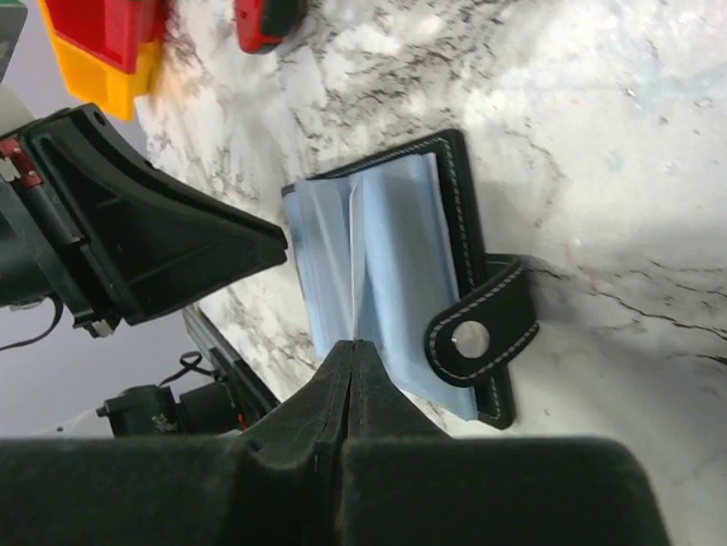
How far off is the spot at <355, 297> from whoever took this picture?
a. 227 millimetres
b. 490 millimetres
a
Tell me the distance from the camera to the spot at <526, 353>.
a. 102 millimetres
b. 43 millimetres
c. 157 millimetres
d. 67 millimetres
c
distance the spot at <666, 488> and the spot at <711, 517>
11 millimetres
depth from camera for the spot at <711, 517>
a. 116 millimetres
b. 215 millimetres
a
Is the spot at <666, 488> nearer to the camera than the spot at <49, 94>, or the other way round?
a. the spot at <666, 488>
b. the spot at <49, 94>
a
